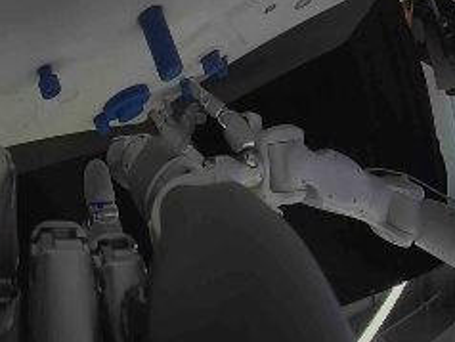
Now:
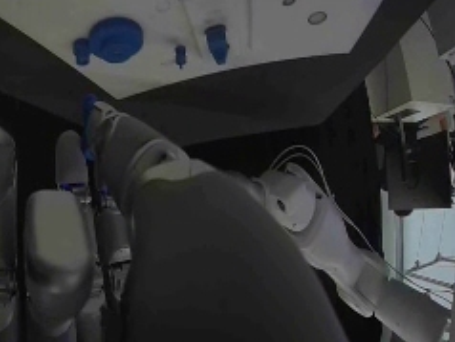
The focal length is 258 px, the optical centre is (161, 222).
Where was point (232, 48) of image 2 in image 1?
[229, 56]
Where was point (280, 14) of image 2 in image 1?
[265, 18]
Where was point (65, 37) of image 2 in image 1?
[85, 120]
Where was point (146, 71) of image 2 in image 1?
[161, 98]
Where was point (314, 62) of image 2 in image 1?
[315, 18]
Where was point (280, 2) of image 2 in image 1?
[262, 13]
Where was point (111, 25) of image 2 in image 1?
[121, 99]
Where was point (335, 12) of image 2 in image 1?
out of view
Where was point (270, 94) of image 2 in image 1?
[282, 53]
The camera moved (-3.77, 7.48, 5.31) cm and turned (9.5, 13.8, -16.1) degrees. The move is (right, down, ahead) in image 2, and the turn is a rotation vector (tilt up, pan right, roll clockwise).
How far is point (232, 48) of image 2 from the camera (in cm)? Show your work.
Match in image 1: (229, 56)
Lens distortion: too large to triangulate
Depth ≈ 29.5 cm
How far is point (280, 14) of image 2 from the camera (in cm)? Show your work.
Match in image 1: (265, 18)
Lens distortion: too large to triangulate
Depth ≈ 22.6 cm
